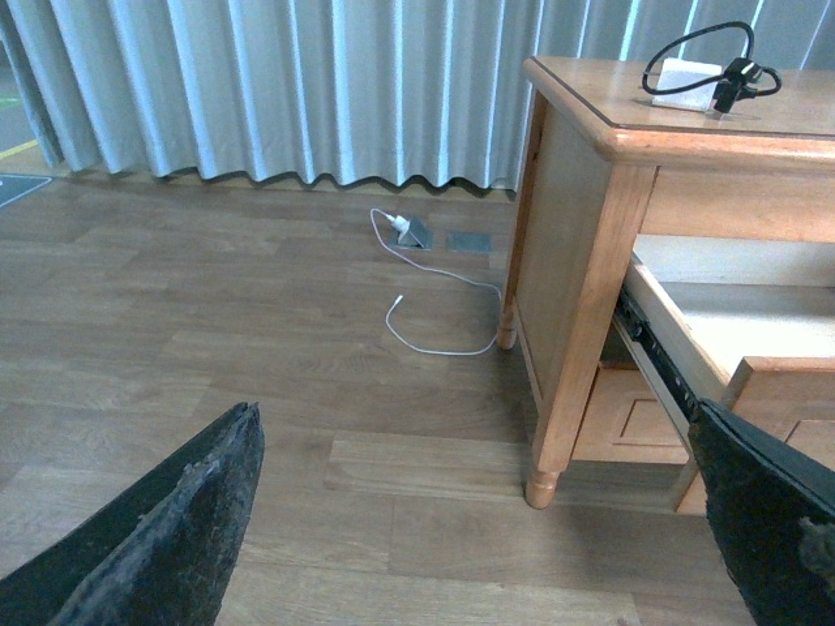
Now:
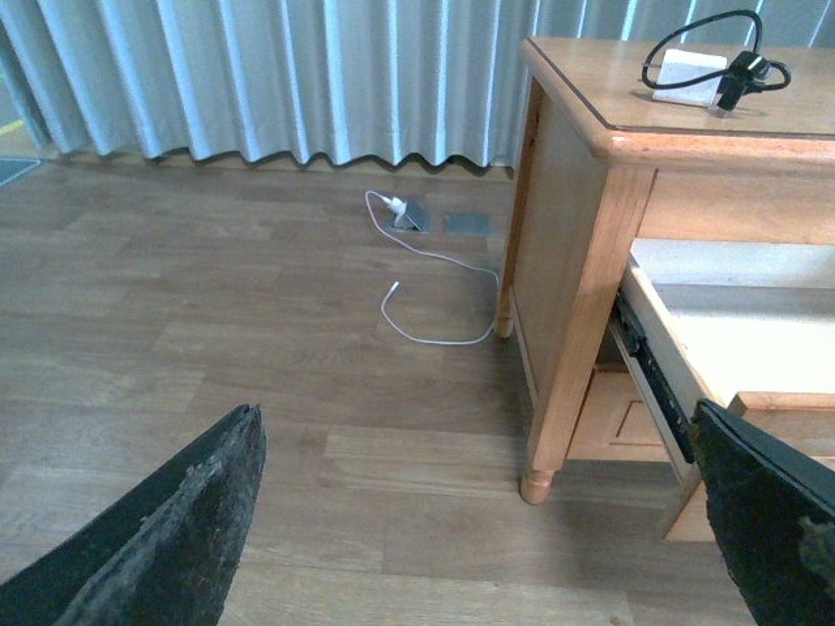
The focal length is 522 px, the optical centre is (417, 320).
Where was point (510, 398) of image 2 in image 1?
[514, 406]
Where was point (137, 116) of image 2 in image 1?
[148, 136]
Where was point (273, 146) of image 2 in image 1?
[279, 167]
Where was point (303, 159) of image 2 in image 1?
[308, 180]
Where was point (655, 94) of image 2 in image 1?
[655, 100]
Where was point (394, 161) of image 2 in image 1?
[398, 182]
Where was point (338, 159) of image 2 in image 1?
[343, 180]
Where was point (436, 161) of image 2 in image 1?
[438, 182]
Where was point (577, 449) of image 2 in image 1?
[582, 449]
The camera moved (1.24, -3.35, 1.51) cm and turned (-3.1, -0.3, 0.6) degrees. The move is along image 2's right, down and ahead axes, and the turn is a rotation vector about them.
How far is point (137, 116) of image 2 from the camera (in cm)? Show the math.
In image 1: (148, 136)
Lens distortion: small
With the camera's turn undone = (148, 136) rotated by (3.1, 0.3, -0.6) degrees = (144, 107)
Shift in y = 107 - 116 = -9 px, too small to triangulate
Depth ≈ 155.0 cm
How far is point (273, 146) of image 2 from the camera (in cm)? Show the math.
In image 1: (279, 167)
Lens distortion: small
With the camera's turn undone = (279, 167) rotated by (3.1, 0.3, -0.6) degrees = (278, 138)
Shift in y = 138 - 146 = -8 px, too small to triangulate
Depth ≈ 164.1 cm
